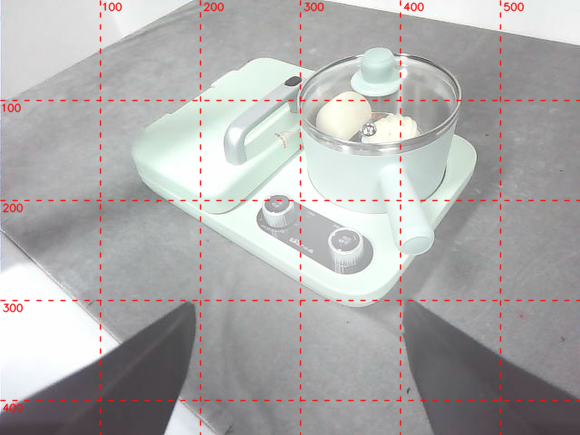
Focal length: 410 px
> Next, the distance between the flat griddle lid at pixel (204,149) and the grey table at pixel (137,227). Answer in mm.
~146 mm
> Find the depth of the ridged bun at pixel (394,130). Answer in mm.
~384 mm
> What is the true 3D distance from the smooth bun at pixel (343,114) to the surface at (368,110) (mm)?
~25 mm
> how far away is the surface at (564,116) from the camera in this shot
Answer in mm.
~559 mm
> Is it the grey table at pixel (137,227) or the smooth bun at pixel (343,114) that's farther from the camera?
The grey table
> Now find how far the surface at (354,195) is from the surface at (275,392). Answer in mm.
~199 mm
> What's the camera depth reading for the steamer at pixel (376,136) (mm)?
~381 mm
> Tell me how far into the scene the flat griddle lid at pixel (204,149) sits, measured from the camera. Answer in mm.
~466 mm
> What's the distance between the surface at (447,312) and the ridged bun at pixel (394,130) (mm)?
~183 mm
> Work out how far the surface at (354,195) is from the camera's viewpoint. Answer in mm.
~405 mm
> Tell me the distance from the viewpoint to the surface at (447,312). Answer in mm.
~398 mm
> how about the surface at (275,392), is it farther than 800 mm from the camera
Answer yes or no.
No
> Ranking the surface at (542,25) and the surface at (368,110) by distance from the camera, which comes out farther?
The surface at (542,25)
